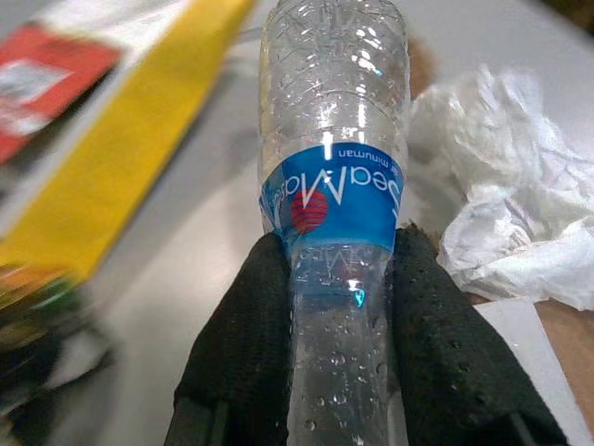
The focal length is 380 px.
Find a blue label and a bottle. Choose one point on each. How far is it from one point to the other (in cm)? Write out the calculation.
Blue label: at (322, 197), depth: about 8.4 cm
Bottle: at (335, 90), depth: about 9.8 cm
Gap across the image: about 2.9 cm
Depth gap = 9.8 - 8.4 = 1.4 cm
Distance = sqrt(gap across the image^2 + depth gap^2) = sqrt(2.9^2 + 1.4^2) = 3.2 cm
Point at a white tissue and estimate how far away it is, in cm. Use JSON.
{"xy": [518, 241], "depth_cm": 11.1}
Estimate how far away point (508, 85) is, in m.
0.14
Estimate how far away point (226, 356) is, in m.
0.06
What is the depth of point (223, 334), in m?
0.07
